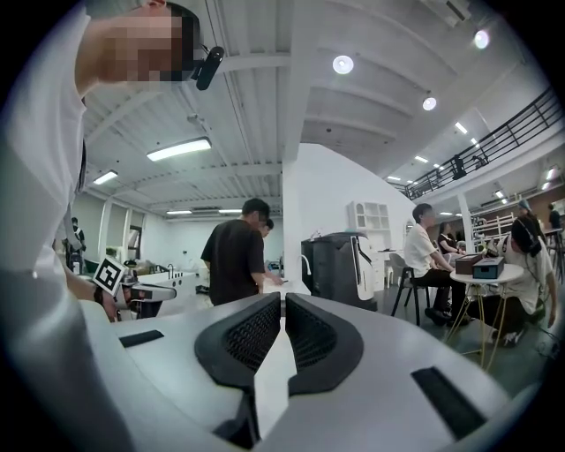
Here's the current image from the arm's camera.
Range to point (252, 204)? 105 centimeters
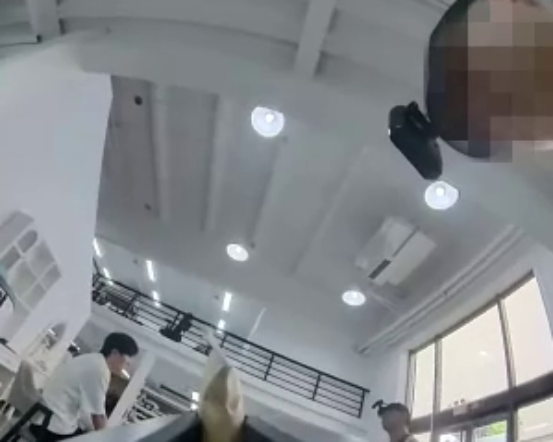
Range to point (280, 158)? 566 centimeters
